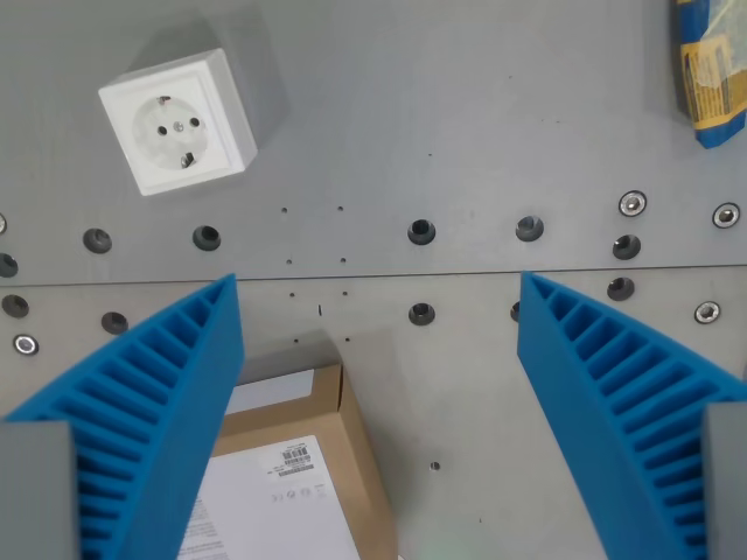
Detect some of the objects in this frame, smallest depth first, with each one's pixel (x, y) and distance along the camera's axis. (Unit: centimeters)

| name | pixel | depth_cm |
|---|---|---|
| blue and yellow package | [713, 33] | 38.6 |
| white power socket | [181, 123] | 39.6 |
| cardboard box | [293, 471] | 46.5 |

